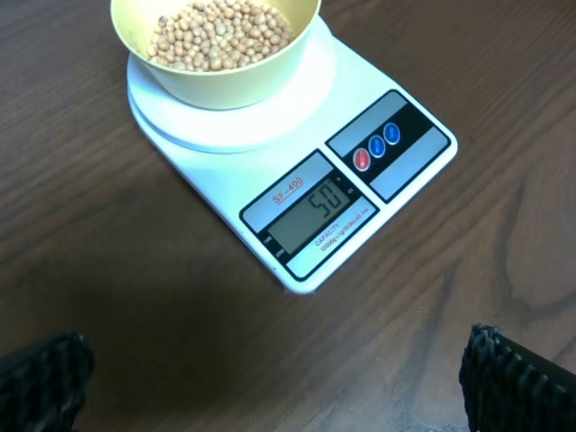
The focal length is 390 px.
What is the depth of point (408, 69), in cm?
30.2
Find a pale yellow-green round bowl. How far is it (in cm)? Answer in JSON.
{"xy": [225, 89], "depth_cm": 21.2}
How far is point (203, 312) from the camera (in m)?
0.227
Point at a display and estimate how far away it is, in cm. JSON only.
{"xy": [323, 203], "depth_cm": 23.5}
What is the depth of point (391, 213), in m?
0.237
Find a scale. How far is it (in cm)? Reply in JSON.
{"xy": [307, 163], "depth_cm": 24.3}
